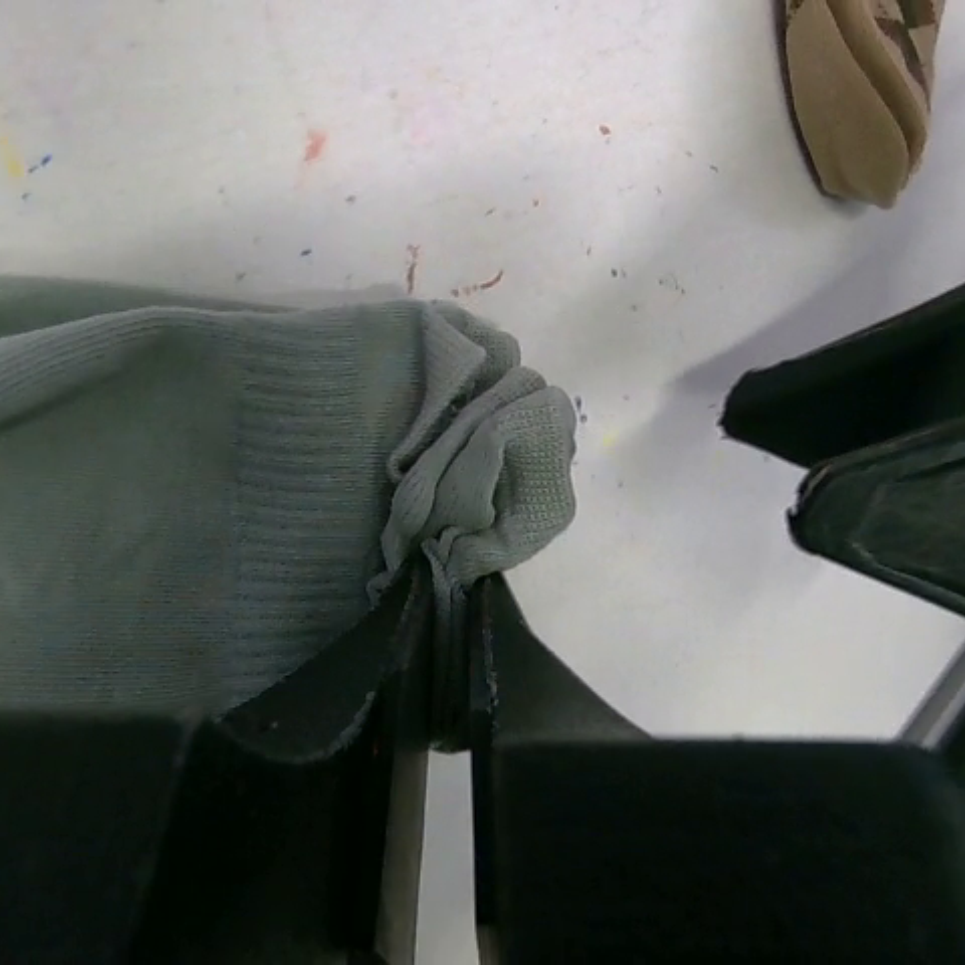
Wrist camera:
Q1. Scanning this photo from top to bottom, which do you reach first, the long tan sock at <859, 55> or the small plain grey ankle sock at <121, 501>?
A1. the long tan sock

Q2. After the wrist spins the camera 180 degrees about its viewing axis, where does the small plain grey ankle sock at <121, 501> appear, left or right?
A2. right

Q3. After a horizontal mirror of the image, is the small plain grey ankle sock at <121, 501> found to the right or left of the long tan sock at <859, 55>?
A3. right

